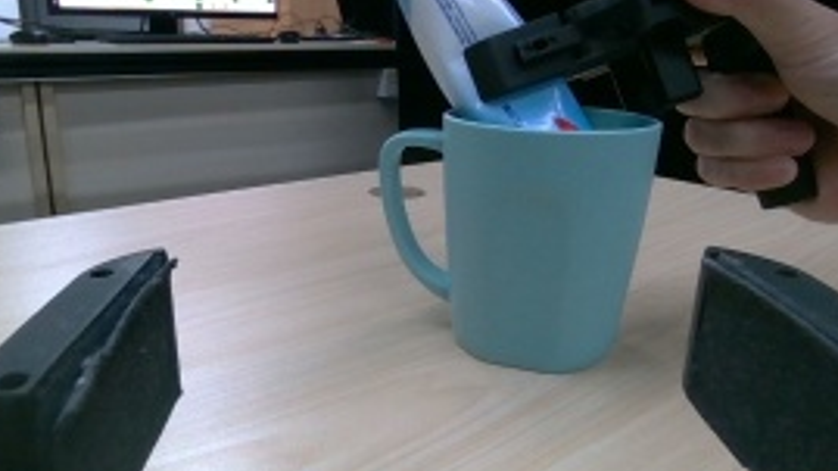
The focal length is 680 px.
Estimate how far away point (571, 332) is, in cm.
27.4
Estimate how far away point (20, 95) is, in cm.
132.8
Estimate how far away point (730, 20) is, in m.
0.266
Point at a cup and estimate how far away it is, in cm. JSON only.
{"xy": [546, 188], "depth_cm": 25.0}
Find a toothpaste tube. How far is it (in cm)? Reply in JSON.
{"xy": [453, 4], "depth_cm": 29.1}
